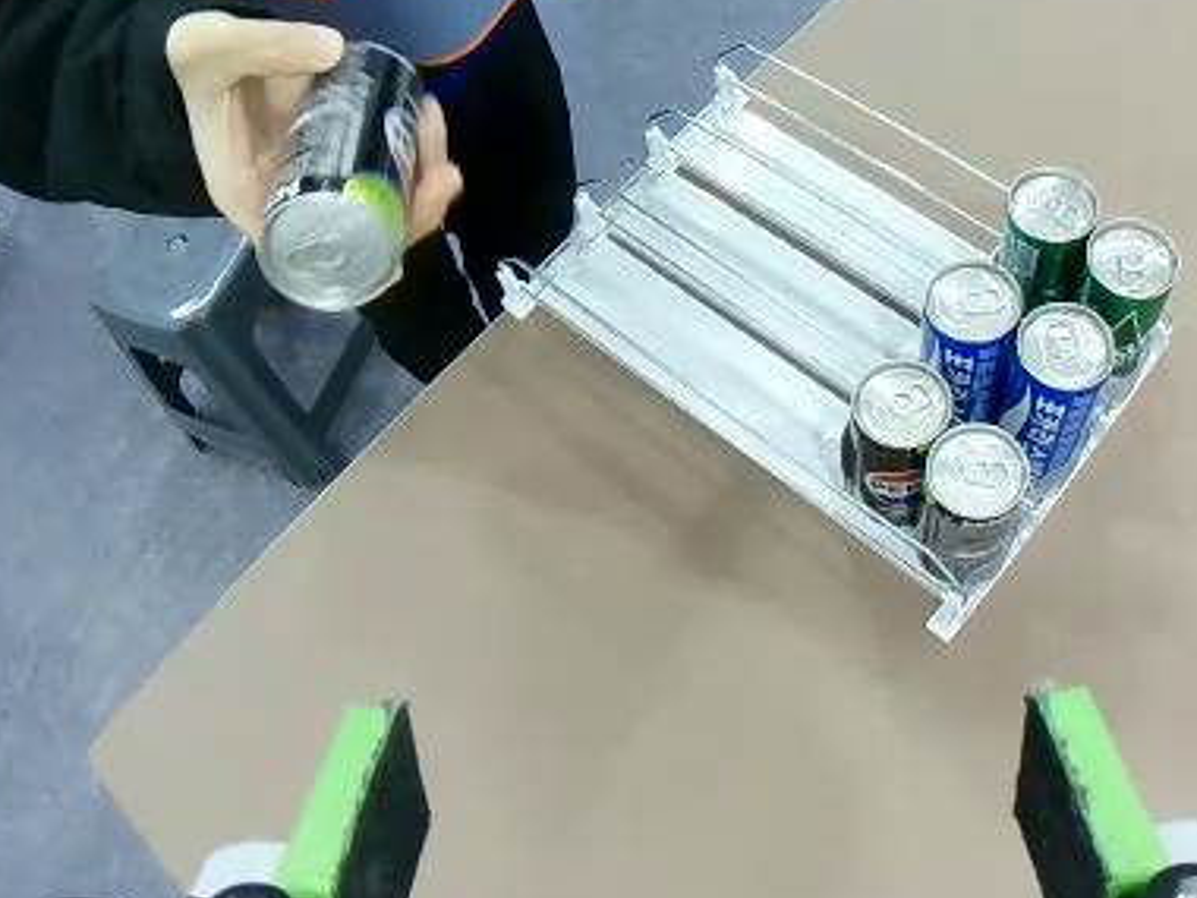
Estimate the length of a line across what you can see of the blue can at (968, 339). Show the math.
Physical size: about 4.6 cm
Opposite edges: (924, 331), (1011, 348)
Size in pixels = sqrt((1011 - 924)^2 + (348 - 331)^2) = 89 px
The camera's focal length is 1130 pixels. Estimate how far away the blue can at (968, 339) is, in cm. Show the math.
Depth = focal length * physical size / size in pixels = 1130 * 4.6 / 89 = 58.4 cm
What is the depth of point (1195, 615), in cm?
62.4
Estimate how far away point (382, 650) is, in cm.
67.0
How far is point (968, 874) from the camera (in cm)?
57.2
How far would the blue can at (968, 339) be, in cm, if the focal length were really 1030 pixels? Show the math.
Depth = focal length * physical size / size in pixels = 1030 * 4.6 / 89 = 53.2 cm
